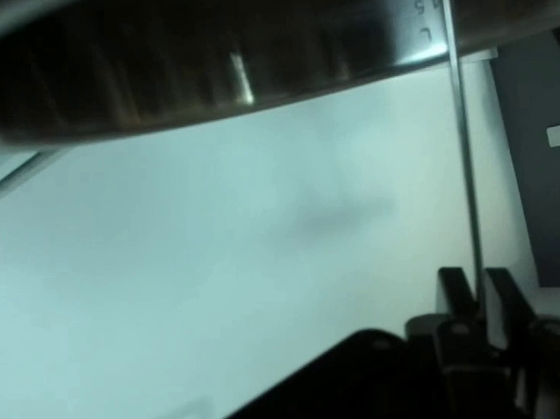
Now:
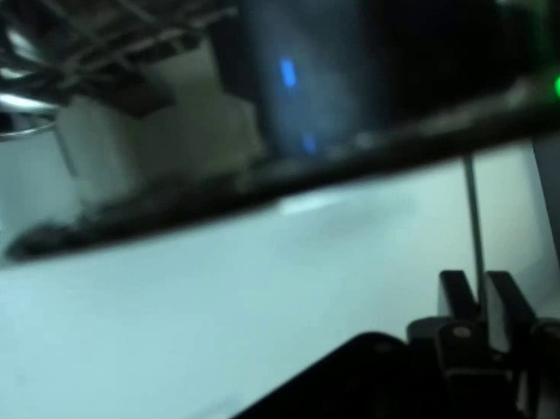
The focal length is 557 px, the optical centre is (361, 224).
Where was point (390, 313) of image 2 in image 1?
[371, 313]
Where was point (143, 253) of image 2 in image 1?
[116, 242]
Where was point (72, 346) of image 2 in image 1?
[38, 336]
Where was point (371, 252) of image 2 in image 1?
[351, 249]
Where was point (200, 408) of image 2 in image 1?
[172, 405]
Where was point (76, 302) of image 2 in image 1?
[43, 290]
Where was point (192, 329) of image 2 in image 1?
[166, 322]
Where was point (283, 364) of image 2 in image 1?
[260, 361]
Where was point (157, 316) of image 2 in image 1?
[129, 307]
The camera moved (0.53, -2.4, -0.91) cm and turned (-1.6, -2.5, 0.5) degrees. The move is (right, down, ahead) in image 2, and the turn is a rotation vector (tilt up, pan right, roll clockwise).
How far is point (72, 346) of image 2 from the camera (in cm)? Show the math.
In image 1: (38, 336)
Lens distortion: small
Without the rotation = (38, 336) rotated by (1.6, 2.5, -0.5) degrees = (72, 320)
Parallax in y = 320 - 346 = -26 px
Pixels from centre = 320 - 224 = 96 px
Depth = (focal length * move down - pixels from centre * move ahead) / parallax = (557 * (-2.4) - 96 * (-0.91)) / (-26) = (-1336.8 - (-87.36)) / (-26) = -1249.44 / (-26) = 48.1 cm
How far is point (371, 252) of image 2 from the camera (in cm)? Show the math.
In image 1: (351, 249)
Lens distortion: small
Without the rotation = (351, 249) rotated by (1.6, 2.5, -0.5) degrees = (375, 233)
Parallax in y = 233 - 252 = -19 px
Pixels from centre = 233 - 224 = 9 px
Depth = (focal length * move down - pixels from centre * move ahead) / parallax = (557 * (-2.4) - 9 * (-0.91)) / (-19) = (-1336.8 - (-8.19)) / (-19) = -1328.61 / (-19) = 69.9 cm
